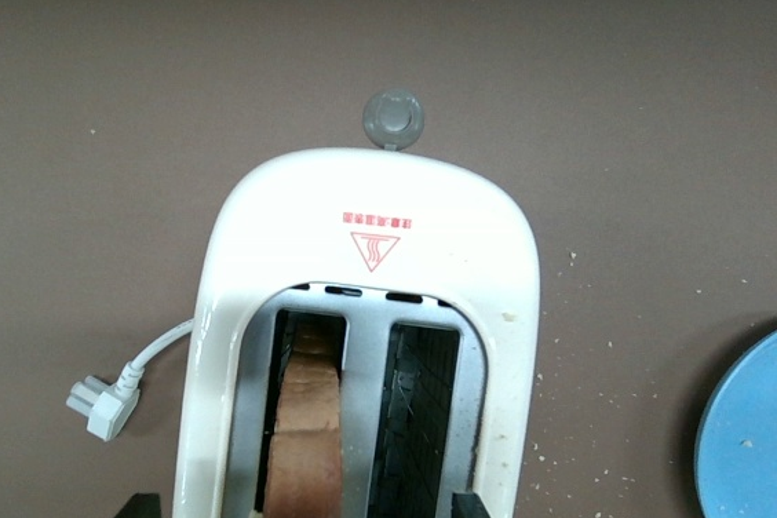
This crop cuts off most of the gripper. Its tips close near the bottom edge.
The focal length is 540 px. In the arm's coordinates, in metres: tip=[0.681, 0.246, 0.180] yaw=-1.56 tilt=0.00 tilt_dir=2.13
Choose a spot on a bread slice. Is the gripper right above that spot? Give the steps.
Bread slice: at (303, 500)
Where the gripper would land: (307, 508)
Offset right in the picture ≈ 0.001 m
Offset up in the picture ≈ 0.020 m
Picture right, in the arm's axes = (cos(yaw), sin(yaw)) = (cos(-1.56), sin(-1.56)) = (0.011, -1.000)
Picture up, in the arm's axes = (-sin(yaw), cos(yaw)) = (1.000, 0.011)
Move = offset right × picture right + offset up × picture up = 0.001 × (0.011, -1.000) + 0.020 × (1.000, 0.011) = (0.020, -0.001) m
Goal = tip + move = (0.681, 0.246) + (0.020, -0.001) = (0.701, 0.245) m
Length of the move = √(0.020² + (-0.001)²) = 0.02002 m
Lined up (within 0.02 m)? 0.02002 ≥ 0.02, so no
